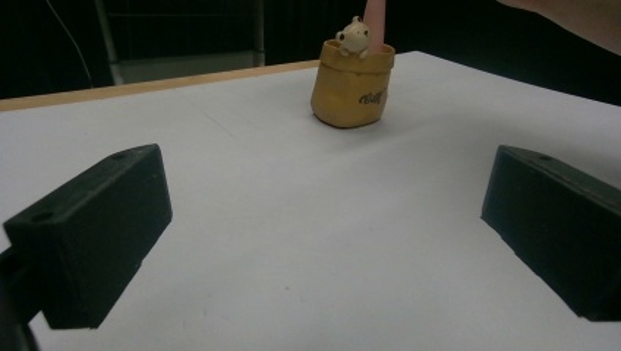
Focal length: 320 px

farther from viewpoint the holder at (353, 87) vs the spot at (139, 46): the spot at (139, 46)
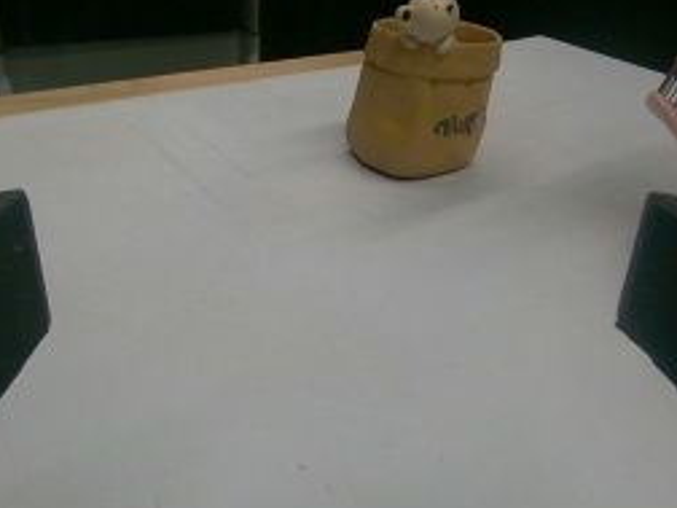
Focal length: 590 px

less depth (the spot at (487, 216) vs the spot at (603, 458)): the spot at (603, 458)
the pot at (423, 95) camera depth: 321 millimetres
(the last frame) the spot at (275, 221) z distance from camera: 292 millimetres
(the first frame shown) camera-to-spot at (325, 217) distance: 220 millimetres
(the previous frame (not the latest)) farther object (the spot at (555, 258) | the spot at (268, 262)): the spot at (268, 262)
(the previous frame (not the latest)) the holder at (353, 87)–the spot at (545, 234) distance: 270 millimetres
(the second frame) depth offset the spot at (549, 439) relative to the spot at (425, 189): -145 millimetres
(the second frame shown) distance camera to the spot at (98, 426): 178 millimetres
